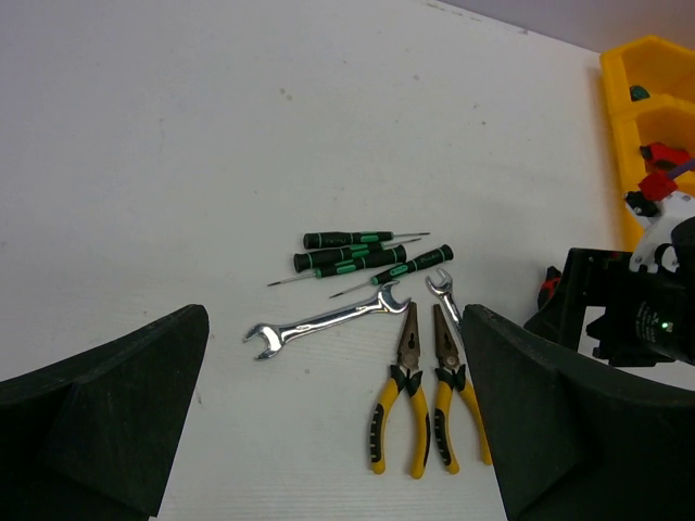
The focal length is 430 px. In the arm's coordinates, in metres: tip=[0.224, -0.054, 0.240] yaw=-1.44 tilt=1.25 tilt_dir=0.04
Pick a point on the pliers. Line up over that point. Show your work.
Pliers: pixel (418, 385)
Spot straight below the gripper: (271, 378)
Offset right in the image ≈ 0.139 m
Offset up in the image ≈ -0.004 m
Image right, in the arm's axes = (cos(yaw), sin(yaw)) = (cos(-1.44), sin(-1.44)) = (0.130, -0.991)
Image up, in the arm's axes = (-sin(yaw), cos(yaw)) = (0.991, 0.130)
Move = offset right × image right + offset up × image up = 0.139 × (0.130, -0.991) + (-0.004) × (0.991, 0.130) = (0.014, -0.138) m
New position = tip + move = (0.224, -0.054) + (0.014, -0.138) = (0.238, -0.192) m
Distance to move = √(0.014² + (-0.138)²) = 0.139 m
Already lined up (within 0.02 m)? 0.139 ≥ 0.02, so no
